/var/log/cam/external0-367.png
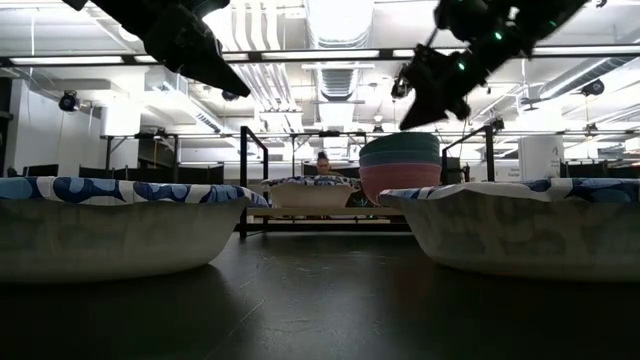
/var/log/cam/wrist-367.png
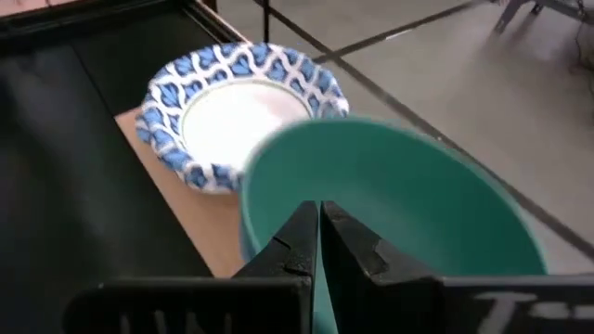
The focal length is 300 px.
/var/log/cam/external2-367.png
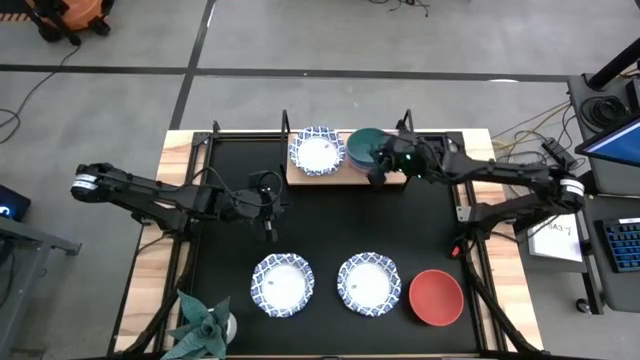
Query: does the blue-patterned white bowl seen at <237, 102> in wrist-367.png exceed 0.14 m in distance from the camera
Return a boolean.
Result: True
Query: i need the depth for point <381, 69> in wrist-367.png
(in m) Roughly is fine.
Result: 2.0 m.
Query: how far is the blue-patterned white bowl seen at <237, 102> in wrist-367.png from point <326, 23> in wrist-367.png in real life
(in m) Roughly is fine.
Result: 2.3 m.
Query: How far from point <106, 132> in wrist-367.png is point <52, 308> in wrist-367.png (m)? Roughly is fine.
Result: 0.2 m.
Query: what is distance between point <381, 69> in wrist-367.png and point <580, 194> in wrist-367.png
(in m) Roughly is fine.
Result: 1.2 m.
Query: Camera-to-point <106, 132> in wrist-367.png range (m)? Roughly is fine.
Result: 0.4 m.
